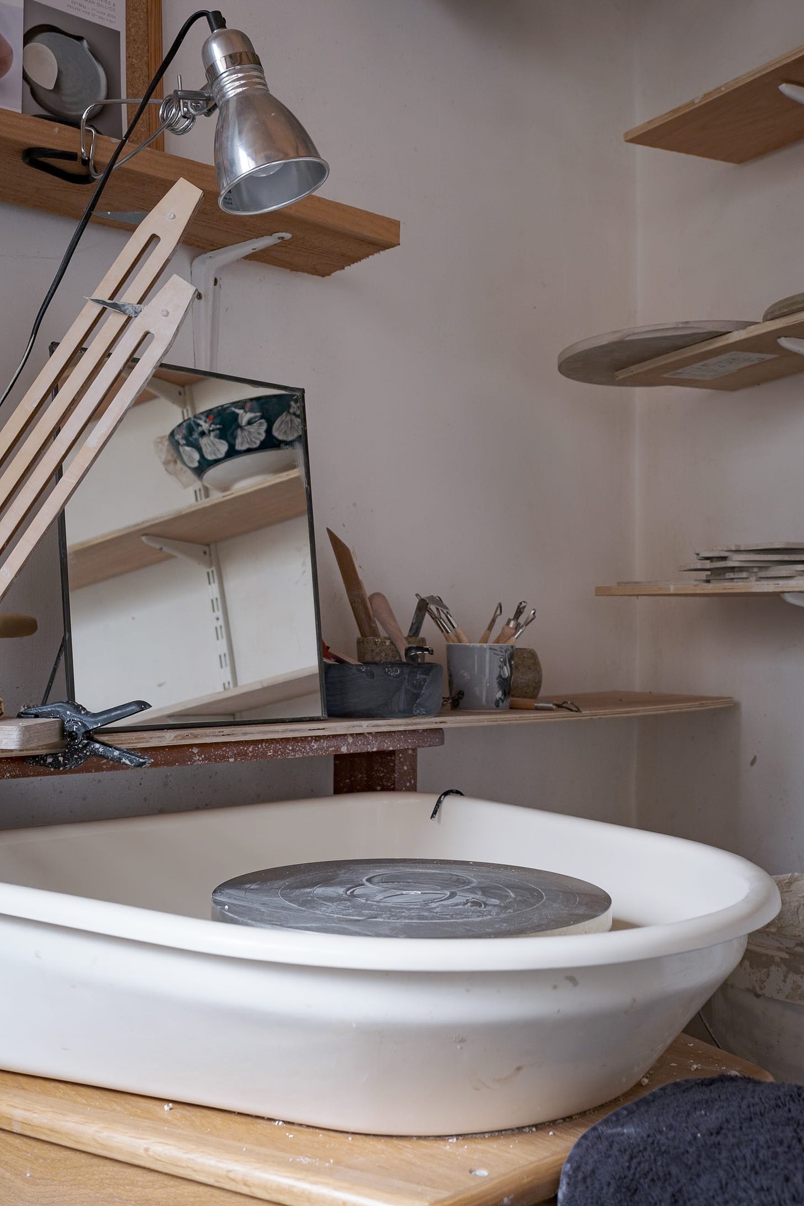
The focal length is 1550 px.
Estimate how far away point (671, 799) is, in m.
2.273
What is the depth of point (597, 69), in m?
2.322
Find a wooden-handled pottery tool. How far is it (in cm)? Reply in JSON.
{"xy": [353, 587], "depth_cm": 185.5}
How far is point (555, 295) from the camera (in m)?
2.240
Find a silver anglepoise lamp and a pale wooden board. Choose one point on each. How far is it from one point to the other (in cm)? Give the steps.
Silver anglepoise lamp: pixel (240, 132), depth ≈ 135.8 cm
Pale wooden board: pixel (443, 720), depth ≈ 174.0 cm
Gap in the image plane ≈ 57.8 cm
Depth gap = 174.0 − 135.8 = 38.2 cm
Distance = √(gap in the image plane² + depth gap²) = √(57.8² + 38.2²) = 69.3 cm
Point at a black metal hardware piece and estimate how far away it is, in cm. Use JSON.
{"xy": [84, 733], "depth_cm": 132.5}
